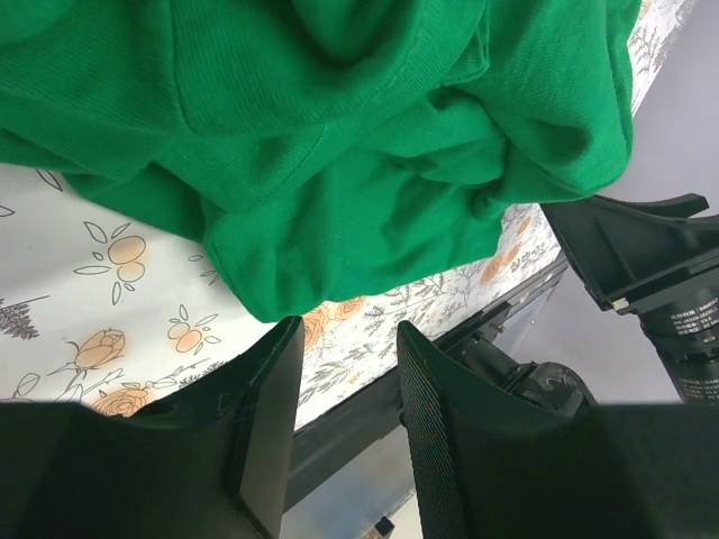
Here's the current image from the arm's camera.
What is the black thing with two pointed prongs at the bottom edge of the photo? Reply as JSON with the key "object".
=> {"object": "robot gripper"}
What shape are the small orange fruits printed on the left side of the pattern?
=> Round
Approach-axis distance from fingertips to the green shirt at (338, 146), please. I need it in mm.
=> 41
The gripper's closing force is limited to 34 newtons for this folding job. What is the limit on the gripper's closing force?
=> The gripper's closing force is limited to 34 newtons.
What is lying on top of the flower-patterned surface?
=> A bunched green garment
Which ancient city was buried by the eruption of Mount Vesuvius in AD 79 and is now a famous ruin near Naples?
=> The city was Pompeii.
